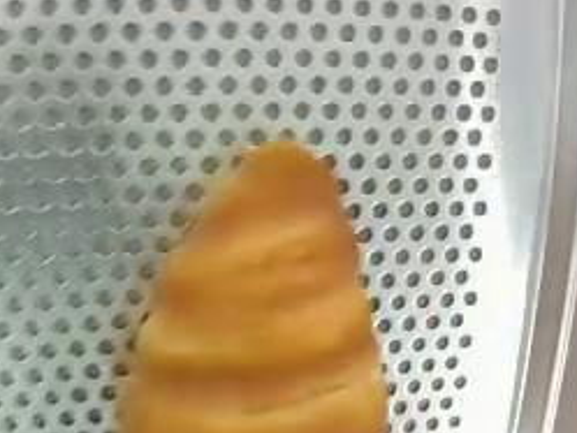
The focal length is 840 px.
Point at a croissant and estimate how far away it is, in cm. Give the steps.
Position in the image: (263, 383)
Edges: (121, 393), (388, 393)
Span in pixels = 388 − 121 = 267 px
Actual span ≈ 6.8 cm
Depth = focal length × actual span / span in pixels = 840 × 6.8 / 267 = 21.4 cm
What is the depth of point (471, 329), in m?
0.247
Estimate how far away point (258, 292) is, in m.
0.196
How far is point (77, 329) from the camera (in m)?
0.227
